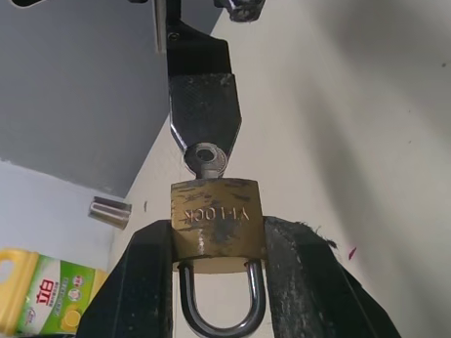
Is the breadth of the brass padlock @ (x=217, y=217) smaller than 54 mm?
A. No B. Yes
B. Yes

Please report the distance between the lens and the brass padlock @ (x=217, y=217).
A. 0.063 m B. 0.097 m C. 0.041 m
B. 0.097 m

